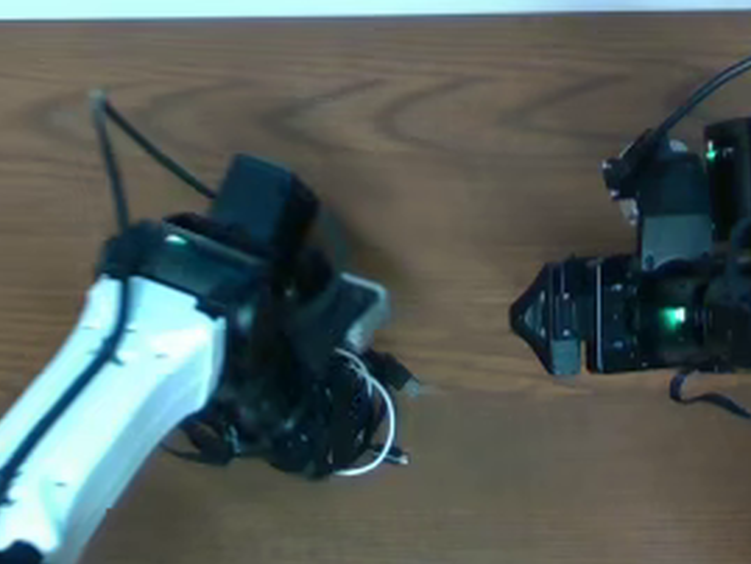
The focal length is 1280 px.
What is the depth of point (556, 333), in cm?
73.3
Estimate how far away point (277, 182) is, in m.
0.69
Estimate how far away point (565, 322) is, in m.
0.73
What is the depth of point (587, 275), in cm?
72.3
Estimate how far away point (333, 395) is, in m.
0.77
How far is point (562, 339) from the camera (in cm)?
73.8
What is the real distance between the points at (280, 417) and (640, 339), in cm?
21.1
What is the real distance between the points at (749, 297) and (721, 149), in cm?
8.9
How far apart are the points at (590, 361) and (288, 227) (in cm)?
18.8
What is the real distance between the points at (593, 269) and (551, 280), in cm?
2.6
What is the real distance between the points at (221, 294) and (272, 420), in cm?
16.1
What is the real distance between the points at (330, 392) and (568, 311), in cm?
14.6
